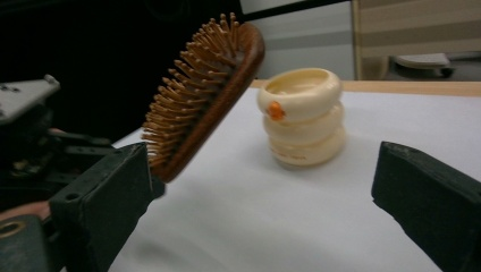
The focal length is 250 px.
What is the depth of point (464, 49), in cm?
110.6
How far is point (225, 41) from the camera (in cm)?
16.4
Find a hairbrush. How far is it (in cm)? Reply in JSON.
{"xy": [218, 65], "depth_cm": 16.1}
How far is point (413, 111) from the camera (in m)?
0.35
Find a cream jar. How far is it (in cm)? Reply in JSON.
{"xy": [301, 107], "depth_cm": 26.4}
